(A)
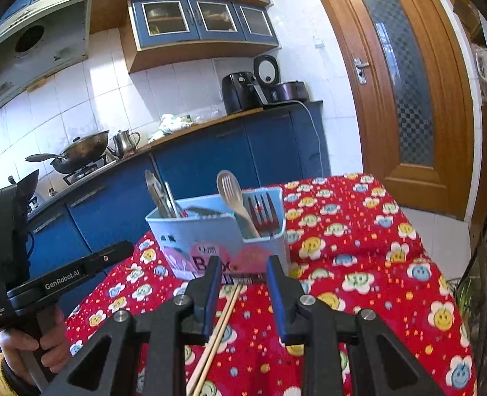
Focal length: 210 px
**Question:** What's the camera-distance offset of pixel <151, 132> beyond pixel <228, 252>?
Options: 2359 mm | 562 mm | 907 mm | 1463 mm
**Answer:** 907 mm

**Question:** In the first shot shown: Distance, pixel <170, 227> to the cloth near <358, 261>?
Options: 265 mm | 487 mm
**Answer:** 265 mm

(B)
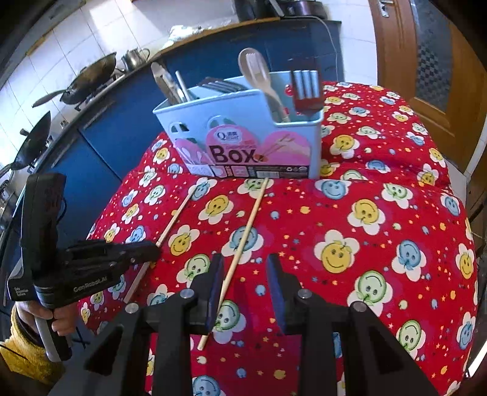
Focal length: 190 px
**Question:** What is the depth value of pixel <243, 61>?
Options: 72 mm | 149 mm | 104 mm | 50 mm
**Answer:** 149 mm

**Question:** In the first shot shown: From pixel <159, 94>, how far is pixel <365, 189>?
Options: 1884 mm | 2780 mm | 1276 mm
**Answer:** 1276 mm

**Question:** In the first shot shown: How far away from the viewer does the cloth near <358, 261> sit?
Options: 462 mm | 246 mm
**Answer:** 246 mm

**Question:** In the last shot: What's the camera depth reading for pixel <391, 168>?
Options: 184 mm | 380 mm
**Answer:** 184 mm

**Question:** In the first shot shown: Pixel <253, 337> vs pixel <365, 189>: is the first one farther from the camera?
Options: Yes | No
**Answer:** No

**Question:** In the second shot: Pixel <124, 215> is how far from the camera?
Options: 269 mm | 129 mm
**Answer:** 269 mm

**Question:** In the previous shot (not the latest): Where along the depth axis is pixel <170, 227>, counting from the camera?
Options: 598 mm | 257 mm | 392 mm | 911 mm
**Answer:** 257 mm

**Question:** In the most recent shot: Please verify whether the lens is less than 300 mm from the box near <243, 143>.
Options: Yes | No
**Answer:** Yes

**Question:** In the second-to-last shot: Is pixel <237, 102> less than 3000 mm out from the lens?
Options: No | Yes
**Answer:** Yes

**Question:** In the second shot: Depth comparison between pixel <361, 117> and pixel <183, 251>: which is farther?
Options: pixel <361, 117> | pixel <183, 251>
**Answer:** pixel <361, 117>

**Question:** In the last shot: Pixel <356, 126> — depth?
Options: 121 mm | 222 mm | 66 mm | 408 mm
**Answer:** 222 mm

